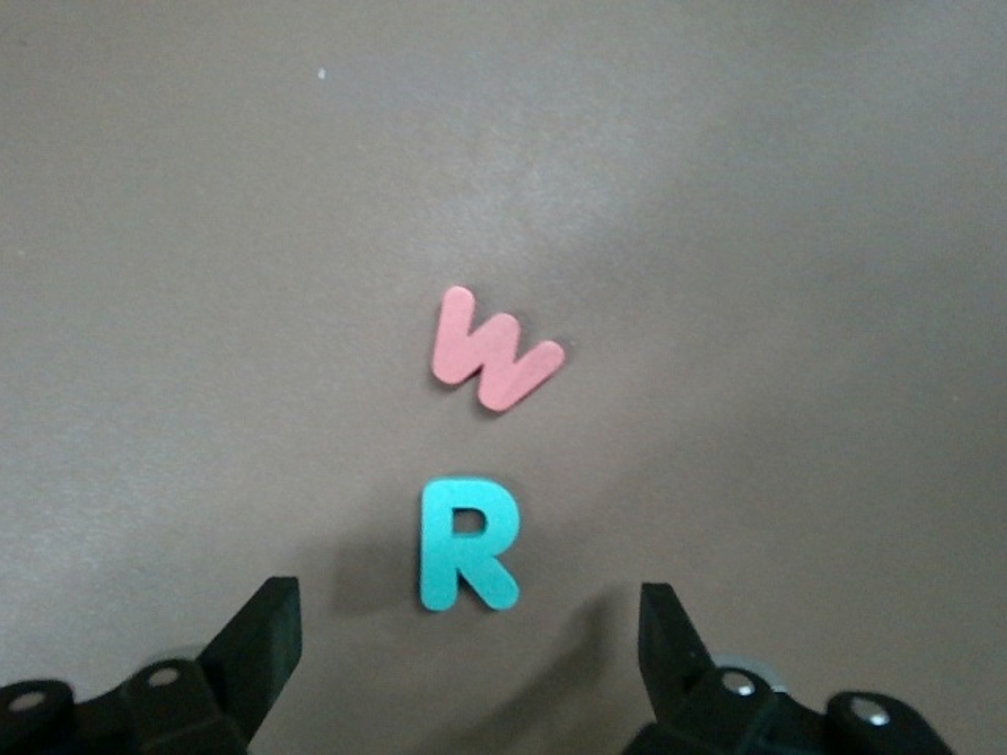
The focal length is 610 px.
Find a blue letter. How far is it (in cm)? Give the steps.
Pixel: (452, 554)
Edges: (469, 478), (469, 584)
Span in pixels = 584 - 478 = 106 px
True span ~ 2.8 cm
Distance = focal length * true span / span in pixels = 610 * 2.8 / 106 = 16.1 cm
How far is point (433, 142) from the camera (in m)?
0.167
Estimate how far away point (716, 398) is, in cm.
17.4
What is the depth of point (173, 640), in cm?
15.7
